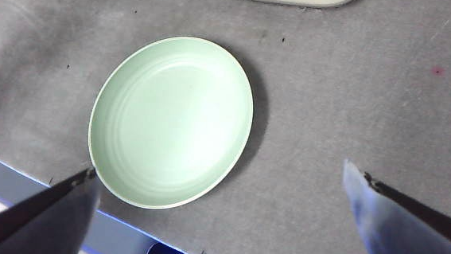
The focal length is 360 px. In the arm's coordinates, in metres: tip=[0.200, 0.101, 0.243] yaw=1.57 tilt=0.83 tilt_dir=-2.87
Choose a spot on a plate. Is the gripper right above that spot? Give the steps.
Plate: at (172, 117)
Going straight down, the gripper lands at: (293, 234)
Offset right in the picture ≈ -0.129 m
Offset up in the picture ≈ 0.129 m
Picture right, in the arm's axes = (cos(yaw), sin(yaw)) = (cos(1.57), sin(1.57)) = (0.001, 1.000)
Picture up, in the arm's axes = (-sin(yaw), cos(yaw)) = (-1.000, 0.001)
Move = offset right × picture right + offset up × picture up = -0.129 × (0.001, 1.000) + 0.129 × (-1.000, 0.001) = (-0.129, -0.129) m
New position = tip + move = (0.200, 0.101) + (-0.129, -0.129) = (0.071, -0.028) m
Distance to move = √((-0.129)² + (-0.129)²) = 0.182 m
Lined up (within 0.02 m)? 0.182 ≥ 0.02, so no
